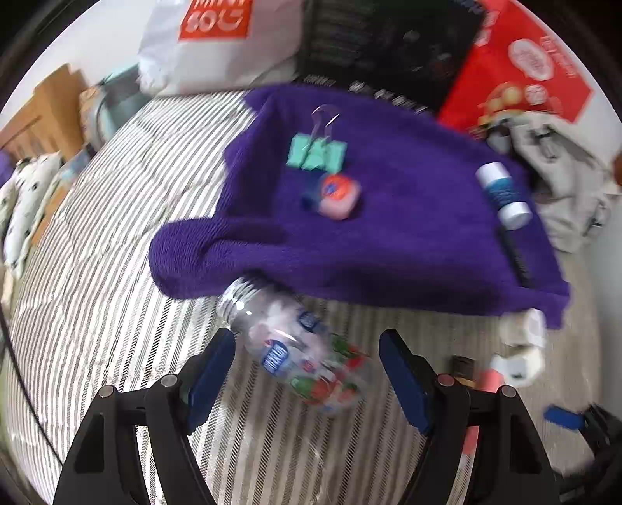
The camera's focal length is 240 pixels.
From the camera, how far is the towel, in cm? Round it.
17
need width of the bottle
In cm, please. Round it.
3
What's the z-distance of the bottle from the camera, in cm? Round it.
10
